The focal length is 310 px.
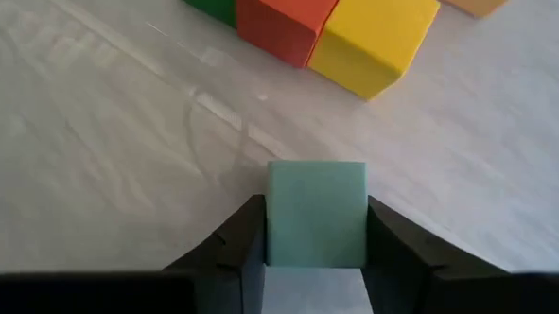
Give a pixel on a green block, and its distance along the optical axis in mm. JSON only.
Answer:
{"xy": [207, 5], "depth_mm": 123}

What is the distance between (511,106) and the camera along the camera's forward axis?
14.3 cm

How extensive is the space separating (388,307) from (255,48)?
0.108 metres

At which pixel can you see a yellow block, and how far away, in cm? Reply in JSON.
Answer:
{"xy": [374, 38], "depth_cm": 10.2}

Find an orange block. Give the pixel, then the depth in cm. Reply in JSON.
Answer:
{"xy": [285, 21], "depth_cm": 10.2}

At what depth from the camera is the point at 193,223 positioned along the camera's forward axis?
0.387 feet

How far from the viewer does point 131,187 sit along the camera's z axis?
117mm

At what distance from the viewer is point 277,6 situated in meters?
0.100

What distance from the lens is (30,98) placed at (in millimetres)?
118

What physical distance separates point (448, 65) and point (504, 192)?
0.062 meters

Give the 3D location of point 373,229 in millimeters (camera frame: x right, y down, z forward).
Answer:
(26, 20, 84)

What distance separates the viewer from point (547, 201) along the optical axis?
13.8 cm

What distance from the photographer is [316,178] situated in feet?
0.304

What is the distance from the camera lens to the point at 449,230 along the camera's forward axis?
13.1cm

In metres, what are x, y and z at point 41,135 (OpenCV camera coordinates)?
(-0.092, -0.008, 0.116)

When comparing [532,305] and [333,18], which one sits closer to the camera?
[532,305]

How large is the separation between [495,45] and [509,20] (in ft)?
0.053

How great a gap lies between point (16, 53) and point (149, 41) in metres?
0.051

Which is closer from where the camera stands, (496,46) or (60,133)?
(60,133)

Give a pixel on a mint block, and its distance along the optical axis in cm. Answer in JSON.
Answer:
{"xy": [316, 215], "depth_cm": 9.1}
